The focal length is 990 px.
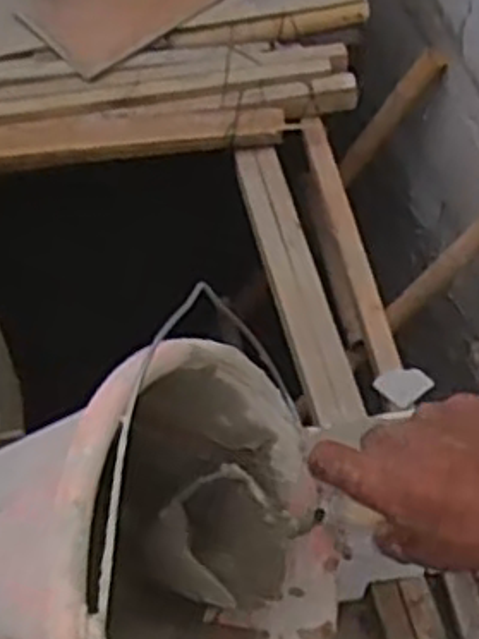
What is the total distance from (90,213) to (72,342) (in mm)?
270

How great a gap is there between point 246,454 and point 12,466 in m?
0.146

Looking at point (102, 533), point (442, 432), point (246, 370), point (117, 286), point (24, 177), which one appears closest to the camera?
point (102, 533)

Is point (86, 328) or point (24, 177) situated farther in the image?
point (86, 328)

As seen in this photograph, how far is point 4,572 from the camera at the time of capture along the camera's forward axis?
485 millimetres

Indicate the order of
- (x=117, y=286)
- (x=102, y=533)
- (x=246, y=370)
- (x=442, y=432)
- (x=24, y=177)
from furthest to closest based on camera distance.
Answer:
(x=117, y=286) > (x=24, y=177) > (x=246, y=370) > (x=442, y=432) > (x=102, y=533)

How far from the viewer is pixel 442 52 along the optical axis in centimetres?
205.0

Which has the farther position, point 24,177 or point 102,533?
point 24,177

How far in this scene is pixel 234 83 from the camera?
70.47 inches

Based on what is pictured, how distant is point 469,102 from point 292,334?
71.1cm

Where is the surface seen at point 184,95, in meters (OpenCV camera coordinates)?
(-0.099, -0.402, 1.783)

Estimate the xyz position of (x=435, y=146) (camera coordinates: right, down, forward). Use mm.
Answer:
(434, -382, 2198)

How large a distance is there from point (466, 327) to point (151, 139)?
893 mm

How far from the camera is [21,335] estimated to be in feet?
6.107

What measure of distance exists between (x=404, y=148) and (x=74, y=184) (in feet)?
2.764

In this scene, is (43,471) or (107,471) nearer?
(107,471)

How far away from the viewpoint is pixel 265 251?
1.738 meters

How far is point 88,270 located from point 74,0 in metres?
0.499

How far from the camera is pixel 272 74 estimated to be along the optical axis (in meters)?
1.761

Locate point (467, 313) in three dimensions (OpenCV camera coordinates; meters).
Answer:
(0.512, -0.013, 2.213)

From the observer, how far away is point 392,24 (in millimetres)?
2234

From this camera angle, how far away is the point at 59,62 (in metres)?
1.792

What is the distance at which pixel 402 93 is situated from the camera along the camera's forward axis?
2130 mm
